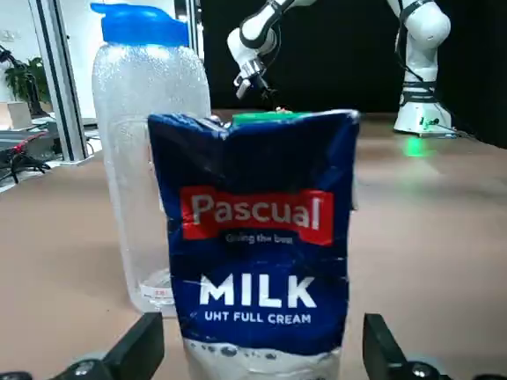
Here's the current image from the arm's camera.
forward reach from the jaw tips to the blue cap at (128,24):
0.10 metres
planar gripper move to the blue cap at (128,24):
left by 0.10 metres; up by 0.17 metres
